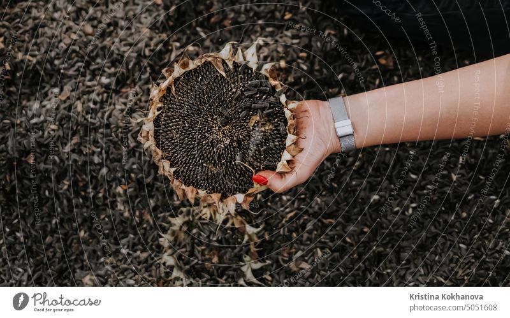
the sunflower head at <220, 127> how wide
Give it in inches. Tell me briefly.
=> Probably around 6.0 in.
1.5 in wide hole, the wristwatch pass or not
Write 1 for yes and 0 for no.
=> 1
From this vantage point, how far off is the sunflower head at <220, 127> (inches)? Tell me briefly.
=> The sunflower head at <220, 127> sits about 19.9 in away.
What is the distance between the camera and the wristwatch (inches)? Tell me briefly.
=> Its depth is about 22.4 in.
